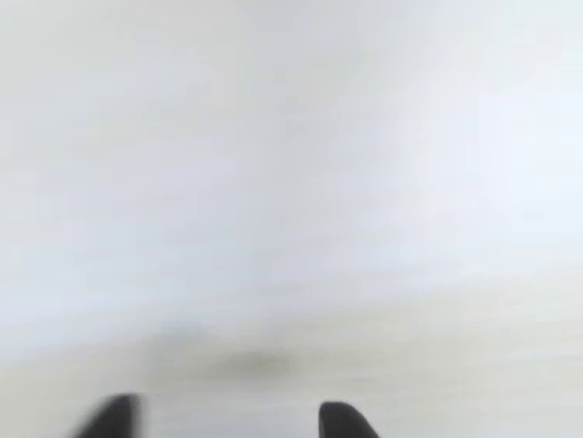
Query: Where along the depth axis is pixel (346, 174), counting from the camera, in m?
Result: About 0.137 m.
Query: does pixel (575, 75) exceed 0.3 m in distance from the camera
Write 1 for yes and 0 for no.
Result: 0
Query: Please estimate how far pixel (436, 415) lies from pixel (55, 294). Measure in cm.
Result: They're about 10.0 cm apart.
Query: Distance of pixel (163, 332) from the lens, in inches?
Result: It's 5.3 in away.
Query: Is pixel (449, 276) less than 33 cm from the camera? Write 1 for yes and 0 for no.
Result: 1
